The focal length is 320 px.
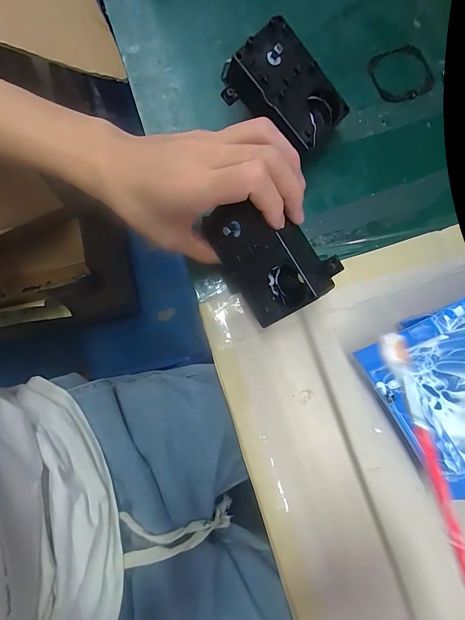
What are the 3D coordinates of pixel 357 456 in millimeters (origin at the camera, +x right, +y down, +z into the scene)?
(106, 125, 270)

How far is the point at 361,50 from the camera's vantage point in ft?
1.147

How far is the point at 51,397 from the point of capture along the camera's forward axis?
1.315ft

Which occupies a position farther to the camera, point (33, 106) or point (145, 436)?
point (145, 436)

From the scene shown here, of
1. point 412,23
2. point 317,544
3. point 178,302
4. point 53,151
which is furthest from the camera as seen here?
point 178,302

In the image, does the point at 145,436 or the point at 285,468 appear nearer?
the point at 285,468

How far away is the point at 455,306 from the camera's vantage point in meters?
0.212

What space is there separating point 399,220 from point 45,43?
51.1 cm

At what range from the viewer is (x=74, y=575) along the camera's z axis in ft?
1.093

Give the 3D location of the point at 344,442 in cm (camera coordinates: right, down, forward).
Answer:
(9.6, 11.3, 27.3)

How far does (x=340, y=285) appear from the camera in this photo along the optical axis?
295 mm

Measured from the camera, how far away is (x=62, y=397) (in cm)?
40.4

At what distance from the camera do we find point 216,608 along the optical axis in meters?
0.407

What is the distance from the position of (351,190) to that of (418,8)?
0.802 ft

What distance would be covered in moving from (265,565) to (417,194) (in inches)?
20.54

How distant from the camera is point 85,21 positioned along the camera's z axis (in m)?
0.408

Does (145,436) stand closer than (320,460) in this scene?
No

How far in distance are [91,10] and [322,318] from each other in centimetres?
47.0

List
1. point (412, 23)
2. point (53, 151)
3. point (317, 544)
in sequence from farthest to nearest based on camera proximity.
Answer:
point (412, 23) > point (317, 544) > point (53, 151)

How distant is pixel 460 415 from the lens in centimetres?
26.3

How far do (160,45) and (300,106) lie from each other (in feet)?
0.627

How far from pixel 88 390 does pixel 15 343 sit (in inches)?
28.72

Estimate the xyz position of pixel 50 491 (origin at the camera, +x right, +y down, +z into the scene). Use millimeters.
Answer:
(-190, 190, 333)
